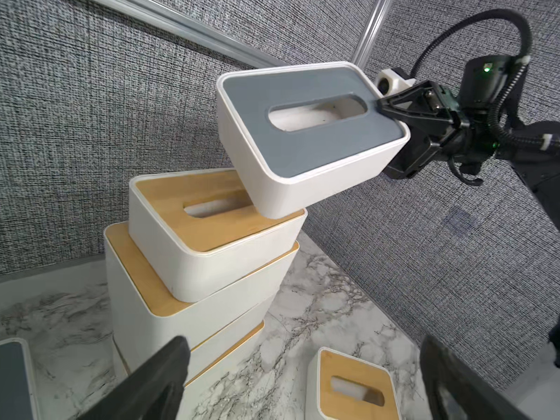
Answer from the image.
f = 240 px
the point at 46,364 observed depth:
0.382m.
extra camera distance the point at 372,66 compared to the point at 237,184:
0.420m.
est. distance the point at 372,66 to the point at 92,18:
0.687m.
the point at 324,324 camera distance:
0.606m.
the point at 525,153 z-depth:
0.263m.
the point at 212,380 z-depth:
0.406m.
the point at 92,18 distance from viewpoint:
0.378m.
